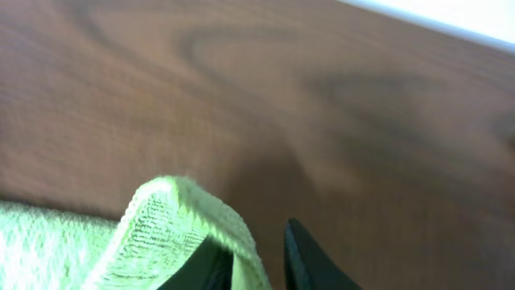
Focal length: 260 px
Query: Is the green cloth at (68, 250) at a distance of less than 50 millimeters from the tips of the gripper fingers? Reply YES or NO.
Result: NO
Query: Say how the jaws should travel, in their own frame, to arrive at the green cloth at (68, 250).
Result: left: 92 millimeters, then down: 30 millimeters, then forward: 22 millimeters
